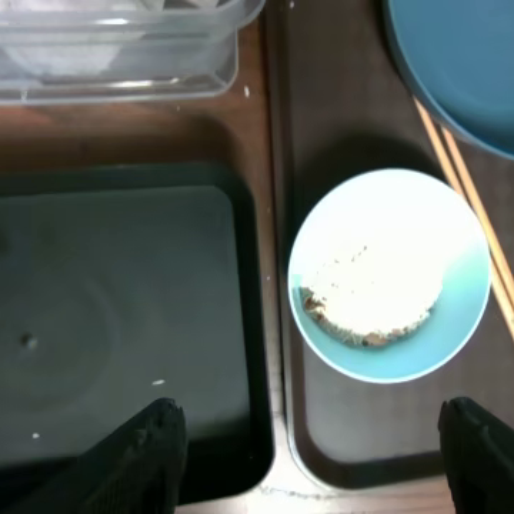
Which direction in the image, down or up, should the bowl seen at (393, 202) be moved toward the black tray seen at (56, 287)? down
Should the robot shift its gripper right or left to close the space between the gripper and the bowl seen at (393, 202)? right
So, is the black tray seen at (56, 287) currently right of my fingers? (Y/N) N
